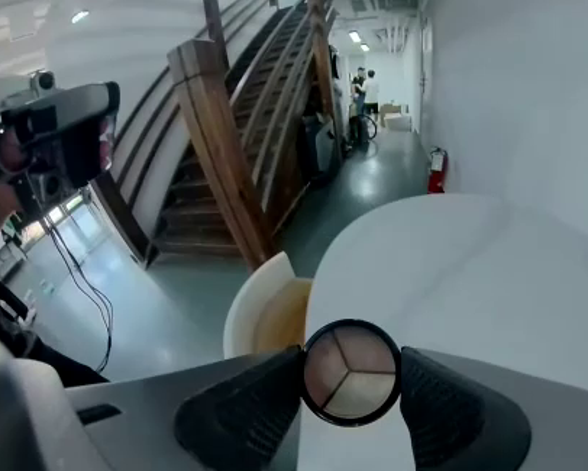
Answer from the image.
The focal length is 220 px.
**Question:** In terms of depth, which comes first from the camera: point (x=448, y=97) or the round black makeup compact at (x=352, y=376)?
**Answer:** The round black makeup compact at (x=352, y=376)

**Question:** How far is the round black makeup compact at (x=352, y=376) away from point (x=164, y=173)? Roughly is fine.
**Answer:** About 251 cm

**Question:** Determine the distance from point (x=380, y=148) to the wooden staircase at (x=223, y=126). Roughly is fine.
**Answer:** About 280 cm

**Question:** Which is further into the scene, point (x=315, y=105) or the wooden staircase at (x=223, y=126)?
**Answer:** Point (x=315, y=105)

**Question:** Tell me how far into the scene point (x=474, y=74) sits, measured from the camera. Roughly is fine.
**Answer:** About 79 cm

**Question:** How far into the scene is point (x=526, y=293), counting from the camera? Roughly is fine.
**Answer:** About 18 cm

